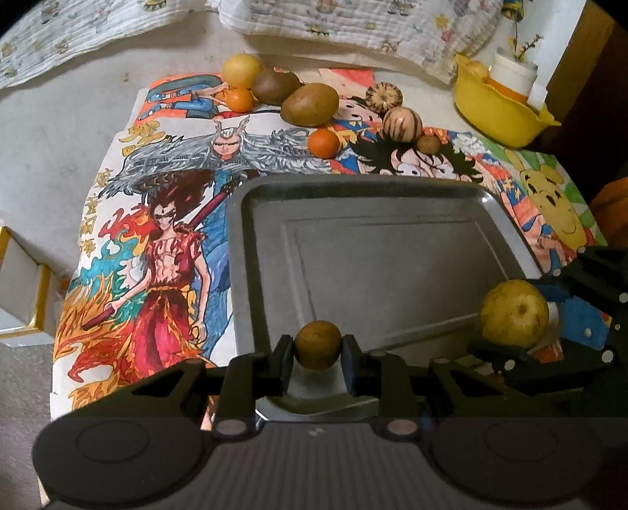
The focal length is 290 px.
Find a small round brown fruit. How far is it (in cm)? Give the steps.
Location: (319, 339)
Opposite edges: (317, 320), (317, 370)
Size in the image = 370 - 320 = 50 px
Real size: about 2.6 cm
Distance from the camera = focal length * real size / size in the image = 290 * 2.6 / 50 = 15.1 cm
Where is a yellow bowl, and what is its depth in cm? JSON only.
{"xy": [504, 119], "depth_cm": 34.5}
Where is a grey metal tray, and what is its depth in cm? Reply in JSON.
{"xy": [397, 261], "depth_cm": 24.0}
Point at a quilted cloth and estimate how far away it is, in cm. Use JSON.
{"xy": [424, 45], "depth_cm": 35.4}
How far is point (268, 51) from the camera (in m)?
0.342
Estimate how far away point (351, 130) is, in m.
0.335
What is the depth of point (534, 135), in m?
0.360
